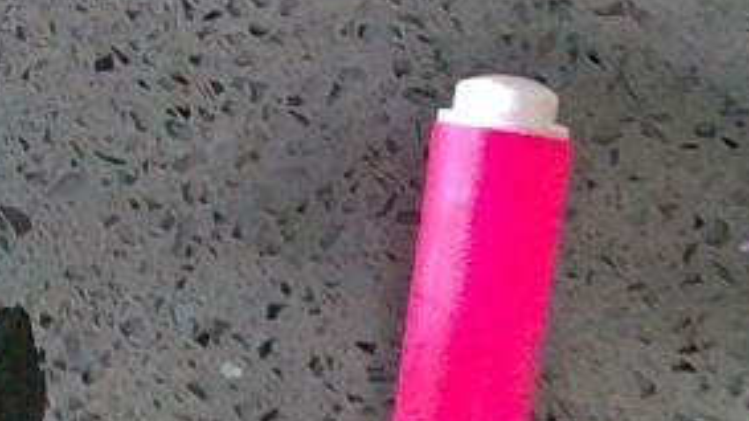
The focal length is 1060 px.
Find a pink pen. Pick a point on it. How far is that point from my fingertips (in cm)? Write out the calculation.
Where the fingertips would meet: at (449, 345), depth: about 10.0 cm
Pink pen: at (498, 146), depth: about 11.3 cm
Forward = object depth - fingertip depth = 11.3 - 10.0 = 1.3 cm
Right of the fingertips: about 0.6 cm
Down from the fingertips: about -1.8 cm
Distance = sqrt(forward^2 + right^2 + down^2) = sqrt(1.3^2 + 0.6^2 + (-1.8)^2) = 2.3 cm
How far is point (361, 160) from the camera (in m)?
0.126
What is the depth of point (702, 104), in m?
0.124
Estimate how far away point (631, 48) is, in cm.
12.4
